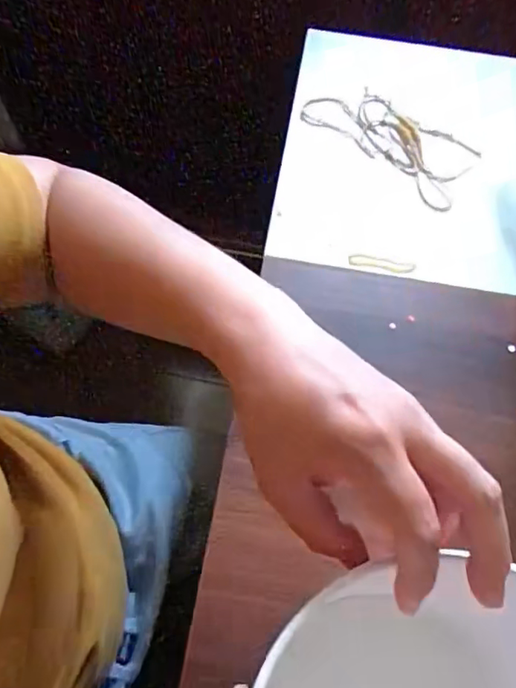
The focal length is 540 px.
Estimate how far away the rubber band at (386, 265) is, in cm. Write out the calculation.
Opposite edges: (348, 259), (414, 270)
Actual size ≈ 5.4 cm
Size in the image = √((414 − 348)² + (270 − 259)²) = 67 px
Depth = focal length × actual size ÷ size in the image = 540 × 5.4 ÷ 67 = 43.5 cm
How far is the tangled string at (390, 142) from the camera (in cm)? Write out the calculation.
Opposite edges: (301, 108), (452, 200)
Actual size ≈ 15.8 cm
Size in the image = √((452 − 301)² + (200 − 108)²) = 177 px
Depth = focal length × actual size ÷ size in the image = 540 × 15.8 ÷ 177 = 48.2 cm
